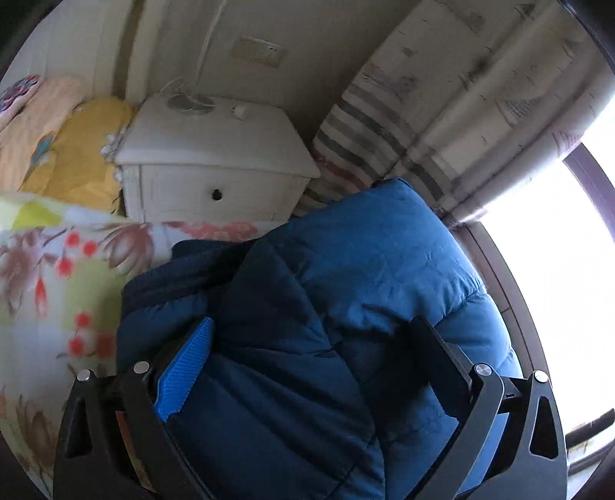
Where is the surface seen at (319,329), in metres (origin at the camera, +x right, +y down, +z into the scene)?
(0.004, 0.030, 0.093)

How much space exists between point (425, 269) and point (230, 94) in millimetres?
846

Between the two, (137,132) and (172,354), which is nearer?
(172,354)

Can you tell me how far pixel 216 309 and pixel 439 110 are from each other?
650 mm

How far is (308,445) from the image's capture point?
2.58 inches

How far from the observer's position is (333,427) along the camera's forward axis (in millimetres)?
71

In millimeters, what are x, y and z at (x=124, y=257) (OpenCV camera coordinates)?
(-142, 3, 143)

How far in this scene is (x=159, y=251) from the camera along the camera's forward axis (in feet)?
0.528

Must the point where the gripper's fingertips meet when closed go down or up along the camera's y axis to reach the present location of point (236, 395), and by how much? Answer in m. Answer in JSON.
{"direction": "down", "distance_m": 0.021}

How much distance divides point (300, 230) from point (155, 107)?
70.4cm

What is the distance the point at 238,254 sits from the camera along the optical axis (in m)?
0.126

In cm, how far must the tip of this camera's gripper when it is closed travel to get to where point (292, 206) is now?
60.1

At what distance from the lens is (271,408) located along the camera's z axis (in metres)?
0.075

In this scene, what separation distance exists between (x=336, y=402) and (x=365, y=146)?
0.697 m

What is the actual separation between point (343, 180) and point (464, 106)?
0.434m

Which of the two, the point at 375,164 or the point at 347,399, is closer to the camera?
the point at 347,399

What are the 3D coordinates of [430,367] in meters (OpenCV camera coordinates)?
(0.050, 0.046, 0.080)

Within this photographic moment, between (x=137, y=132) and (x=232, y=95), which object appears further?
(x=232, y=95)

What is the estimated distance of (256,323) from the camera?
9.6cm

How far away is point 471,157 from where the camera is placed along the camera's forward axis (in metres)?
0.404

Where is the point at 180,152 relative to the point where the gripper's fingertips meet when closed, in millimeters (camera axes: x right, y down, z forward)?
(-284, -258, 307)

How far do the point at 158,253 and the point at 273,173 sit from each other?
0.458 meters

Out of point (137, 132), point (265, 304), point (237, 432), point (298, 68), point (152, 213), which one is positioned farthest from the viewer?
point (298, 68)

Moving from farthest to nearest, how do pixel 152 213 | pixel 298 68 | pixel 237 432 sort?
pixel 298 68 → pixel 152 213 → pixel 237 432

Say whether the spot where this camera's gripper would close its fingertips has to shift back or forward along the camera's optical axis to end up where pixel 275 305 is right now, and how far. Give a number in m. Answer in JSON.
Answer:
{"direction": "back", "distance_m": 0.033}

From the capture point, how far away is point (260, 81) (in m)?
0.654

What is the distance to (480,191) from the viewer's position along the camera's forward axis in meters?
0.352
